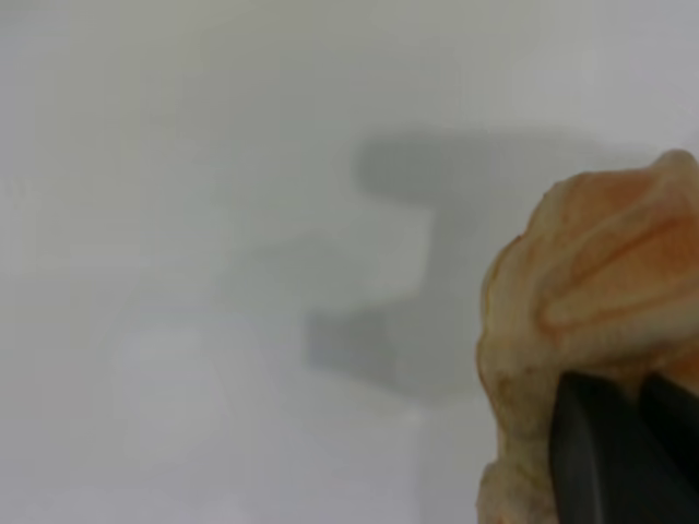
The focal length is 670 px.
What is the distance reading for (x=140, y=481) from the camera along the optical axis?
30.2cm

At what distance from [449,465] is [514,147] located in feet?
0.437

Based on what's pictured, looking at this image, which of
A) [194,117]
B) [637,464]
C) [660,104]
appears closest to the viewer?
[637,464]

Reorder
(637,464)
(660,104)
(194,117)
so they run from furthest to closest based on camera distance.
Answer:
(194,117), (660,104), (637,464)

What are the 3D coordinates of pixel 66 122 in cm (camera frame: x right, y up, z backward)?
(-12.9, 6.5, -29.9)

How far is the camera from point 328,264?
0.927 ft

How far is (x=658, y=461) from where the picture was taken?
3.69 inches

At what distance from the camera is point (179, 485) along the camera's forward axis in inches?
11.79

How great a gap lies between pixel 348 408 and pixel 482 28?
16.5 centimetres

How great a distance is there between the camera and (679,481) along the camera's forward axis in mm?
89

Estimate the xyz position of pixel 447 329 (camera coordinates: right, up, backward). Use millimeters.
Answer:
(37, -24, -276)

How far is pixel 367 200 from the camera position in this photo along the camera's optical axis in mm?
278

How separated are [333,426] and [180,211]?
11.4cm

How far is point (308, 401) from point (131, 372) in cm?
8.1

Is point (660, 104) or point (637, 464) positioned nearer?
point (637, 464)

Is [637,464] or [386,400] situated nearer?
[637,464]

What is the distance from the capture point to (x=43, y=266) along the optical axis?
304 mm

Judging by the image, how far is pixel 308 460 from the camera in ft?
0.949

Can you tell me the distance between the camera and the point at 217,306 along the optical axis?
0.956 ft

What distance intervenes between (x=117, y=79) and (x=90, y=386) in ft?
0.450

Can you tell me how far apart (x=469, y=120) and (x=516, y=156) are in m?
0.024

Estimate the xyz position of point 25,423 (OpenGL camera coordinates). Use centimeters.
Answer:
(-15.2, -7.0, -30.9)

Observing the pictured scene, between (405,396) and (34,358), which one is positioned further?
(34,358)
